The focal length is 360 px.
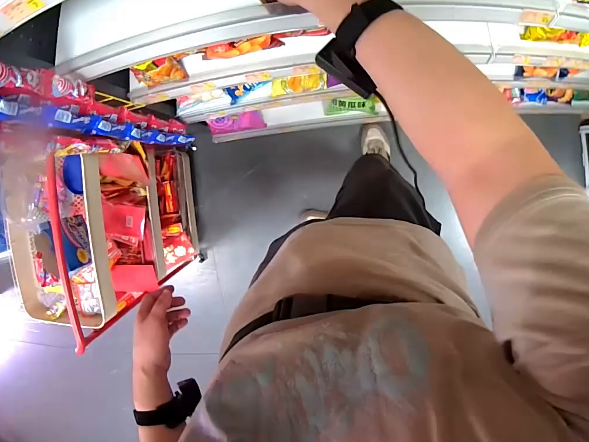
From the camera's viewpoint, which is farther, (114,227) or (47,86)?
(114,227)

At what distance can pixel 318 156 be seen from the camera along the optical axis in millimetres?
1374

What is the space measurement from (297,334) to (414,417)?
0.485 ft

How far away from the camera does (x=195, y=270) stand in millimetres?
1459

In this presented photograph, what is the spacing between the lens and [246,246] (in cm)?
144.4

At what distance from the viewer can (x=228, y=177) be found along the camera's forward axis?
139.1 cm

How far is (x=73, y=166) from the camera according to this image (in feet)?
2.191

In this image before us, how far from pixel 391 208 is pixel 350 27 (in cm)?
33.6

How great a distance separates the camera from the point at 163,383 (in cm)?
44.8

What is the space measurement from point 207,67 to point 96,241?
43.1 cm

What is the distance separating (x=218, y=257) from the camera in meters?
1.441

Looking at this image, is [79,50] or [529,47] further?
[529,47]

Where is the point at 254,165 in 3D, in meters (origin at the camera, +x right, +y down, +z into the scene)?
(-0.154, -0.211, 1.371)

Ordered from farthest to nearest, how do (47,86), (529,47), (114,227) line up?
(114,227), (529,47), (47,86)

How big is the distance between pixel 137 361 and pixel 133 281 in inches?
22.01

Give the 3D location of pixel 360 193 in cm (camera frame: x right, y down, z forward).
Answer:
(11.5, -4.8, 62.3)

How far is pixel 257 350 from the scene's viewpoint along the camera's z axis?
310 mm

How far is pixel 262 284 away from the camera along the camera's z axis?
426 millimetres

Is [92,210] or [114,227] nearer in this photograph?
[92,210]

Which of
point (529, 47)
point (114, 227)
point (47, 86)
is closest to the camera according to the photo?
point (47, 86)

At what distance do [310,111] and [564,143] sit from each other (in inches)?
48.79

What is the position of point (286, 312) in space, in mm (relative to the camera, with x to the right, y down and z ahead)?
(-9, 89, 346)

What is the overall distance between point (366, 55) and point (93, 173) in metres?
0.639
